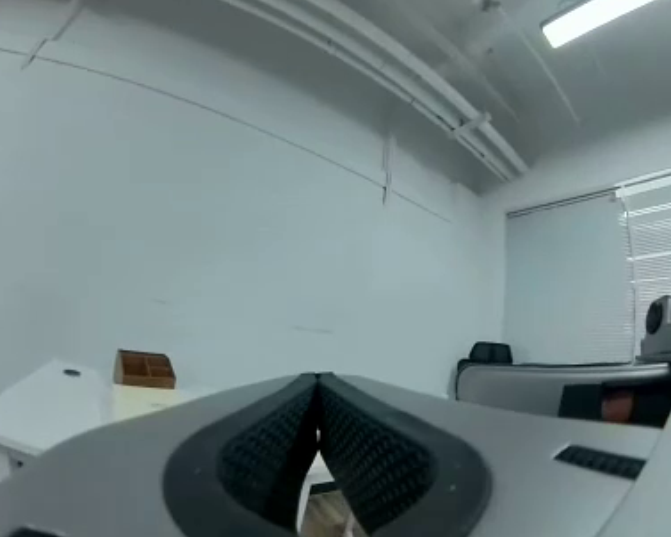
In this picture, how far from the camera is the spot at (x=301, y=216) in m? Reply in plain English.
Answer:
I'd estimate 1.57m.
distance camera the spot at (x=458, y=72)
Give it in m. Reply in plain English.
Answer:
Depth: 2.12m.
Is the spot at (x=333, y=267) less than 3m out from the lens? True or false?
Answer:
True.
